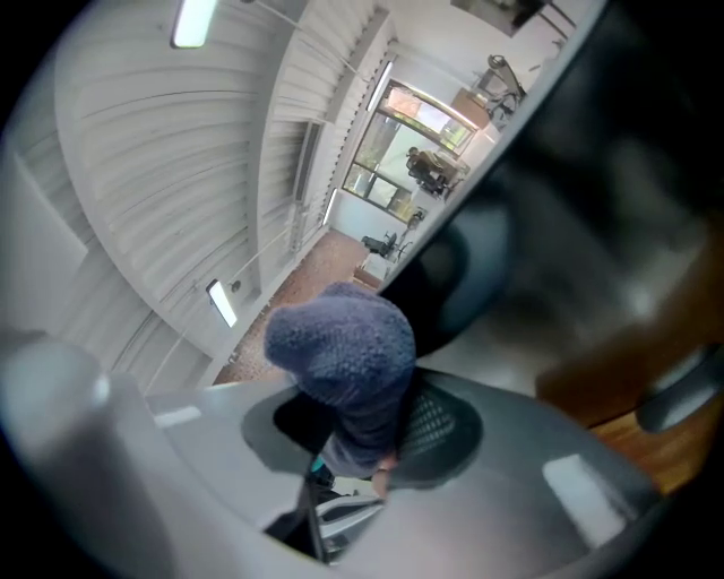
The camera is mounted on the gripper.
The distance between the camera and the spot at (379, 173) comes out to 14.3ft.
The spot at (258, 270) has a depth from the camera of 9.8ft.
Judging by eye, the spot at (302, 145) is 7.5ft from the camera.
